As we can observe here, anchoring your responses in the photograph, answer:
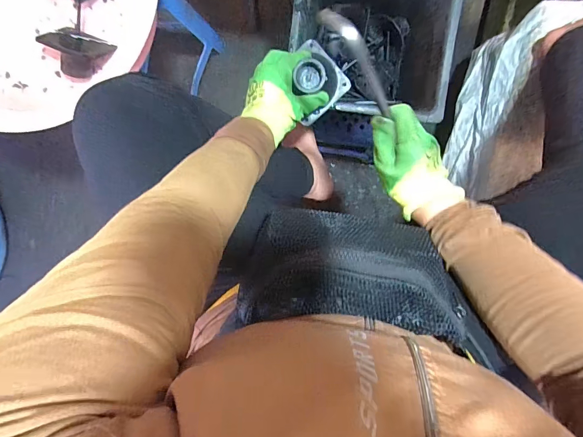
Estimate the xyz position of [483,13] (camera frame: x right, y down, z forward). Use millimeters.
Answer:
(551, -589, 1017)

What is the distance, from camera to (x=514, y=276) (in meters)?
0.32

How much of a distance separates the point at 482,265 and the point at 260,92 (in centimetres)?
33.0

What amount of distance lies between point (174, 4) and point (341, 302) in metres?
0.74

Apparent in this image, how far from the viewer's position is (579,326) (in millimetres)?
282

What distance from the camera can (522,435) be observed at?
0.549ft

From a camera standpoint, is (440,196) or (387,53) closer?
(440,196)

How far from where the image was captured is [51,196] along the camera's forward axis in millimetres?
1085

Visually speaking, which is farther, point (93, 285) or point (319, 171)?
point (319, 171)

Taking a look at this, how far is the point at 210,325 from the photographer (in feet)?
1.07

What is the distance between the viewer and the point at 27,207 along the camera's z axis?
3.516 feet

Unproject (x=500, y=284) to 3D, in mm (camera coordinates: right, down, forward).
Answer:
(189, 60, 320)

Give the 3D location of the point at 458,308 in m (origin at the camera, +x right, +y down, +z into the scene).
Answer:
(0.138, 0.075, 0.292)

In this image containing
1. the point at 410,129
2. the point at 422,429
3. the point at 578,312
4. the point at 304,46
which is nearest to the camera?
the point at 422,429

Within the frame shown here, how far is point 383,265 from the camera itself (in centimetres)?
27.5

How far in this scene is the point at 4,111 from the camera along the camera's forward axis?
0.55 m

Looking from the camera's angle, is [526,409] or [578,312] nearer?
[526,409]

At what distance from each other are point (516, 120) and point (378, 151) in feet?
1.57

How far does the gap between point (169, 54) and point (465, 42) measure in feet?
2.84

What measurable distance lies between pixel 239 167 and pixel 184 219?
0.339 ft

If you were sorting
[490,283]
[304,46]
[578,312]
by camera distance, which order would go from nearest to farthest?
[578,312]
[490,283]
[304,46]

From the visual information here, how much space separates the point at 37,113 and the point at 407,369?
662mm

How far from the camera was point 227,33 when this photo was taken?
1027 millimetres
